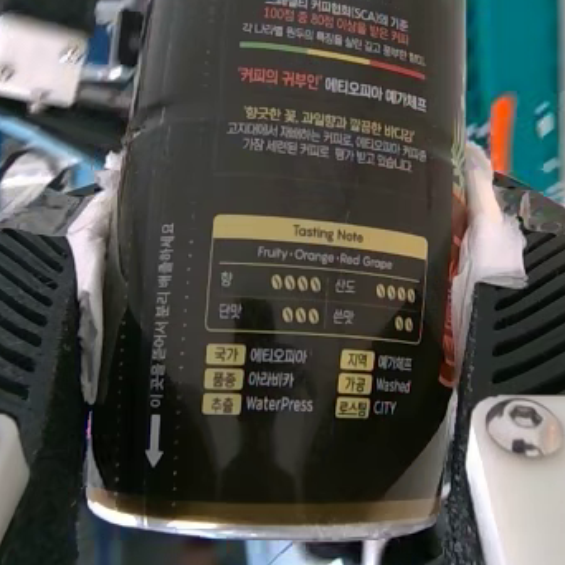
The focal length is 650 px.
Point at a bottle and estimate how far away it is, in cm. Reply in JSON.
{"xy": [271, 403], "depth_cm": 8.6}
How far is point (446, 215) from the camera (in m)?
0.100
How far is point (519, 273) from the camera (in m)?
0.091
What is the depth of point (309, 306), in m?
0.089
